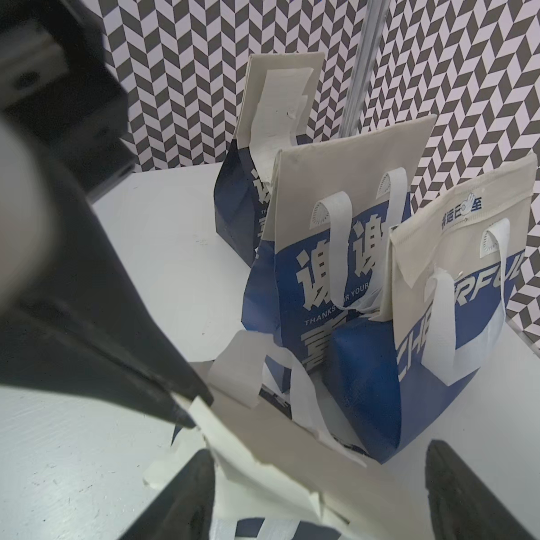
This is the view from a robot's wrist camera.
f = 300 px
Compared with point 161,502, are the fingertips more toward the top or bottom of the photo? top
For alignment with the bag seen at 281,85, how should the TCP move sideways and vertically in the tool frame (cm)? left: 2.3 cm, up: 11.7 cm
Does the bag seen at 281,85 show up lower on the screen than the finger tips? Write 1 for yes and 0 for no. 0
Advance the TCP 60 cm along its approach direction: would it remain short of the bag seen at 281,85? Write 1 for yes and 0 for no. 0
